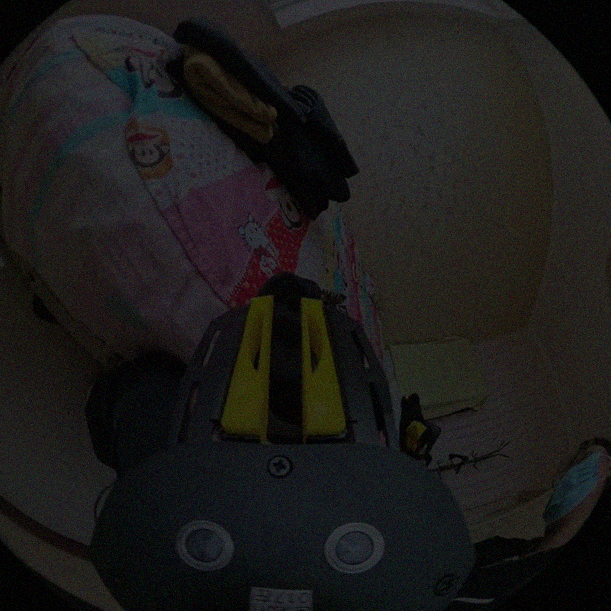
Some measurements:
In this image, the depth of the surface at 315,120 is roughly 32.1 centimeters.
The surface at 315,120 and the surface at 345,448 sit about 49.2 centimeters from each other.
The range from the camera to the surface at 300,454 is 4.9 centimeters.
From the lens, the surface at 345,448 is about 5.1 centimeters away.
